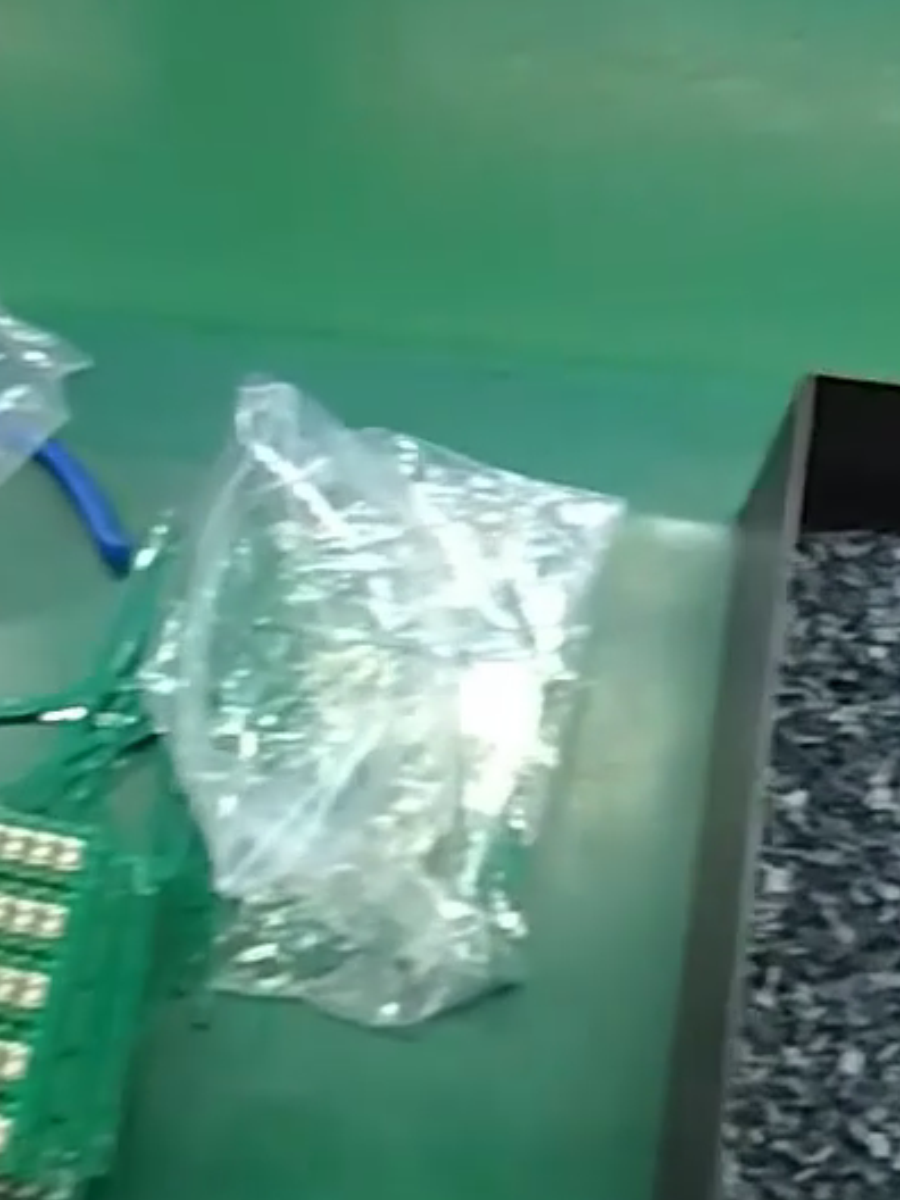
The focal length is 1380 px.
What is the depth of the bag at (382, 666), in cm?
41.2
